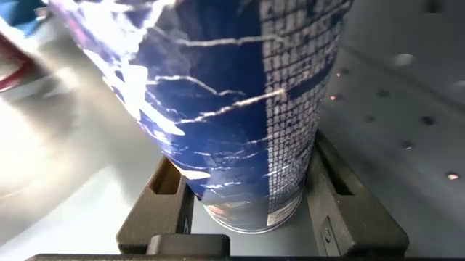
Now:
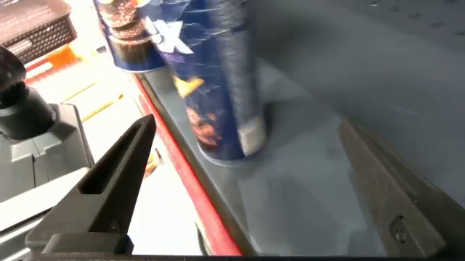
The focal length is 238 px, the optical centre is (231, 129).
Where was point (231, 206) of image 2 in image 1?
out of view
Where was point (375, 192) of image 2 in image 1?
on the gripper
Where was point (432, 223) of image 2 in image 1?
on the gripper
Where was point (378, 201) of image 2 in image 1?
on the gripper
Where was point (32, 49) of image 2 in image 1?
out of view
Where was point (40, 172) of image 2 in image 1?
out of view
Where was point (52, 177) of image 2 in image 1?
out of view
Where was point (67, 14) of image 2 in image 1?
out of view
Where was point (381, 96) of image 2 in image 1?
out of view
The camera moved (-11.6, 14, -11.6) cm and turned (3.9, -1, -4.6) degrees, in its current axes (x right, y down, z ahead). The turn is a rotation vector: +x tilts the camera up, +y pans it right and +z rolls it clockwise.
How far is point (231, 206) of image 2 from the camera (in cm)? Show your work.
Match in image 1: out of view, so can't triangulate
Depth by eye ≈ 19.1 cm
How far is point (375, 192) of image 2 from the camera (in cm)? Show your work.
Match in image 1: it moves with the camera, so can't triangulate
Depth by eye ≈ 9.1 cm
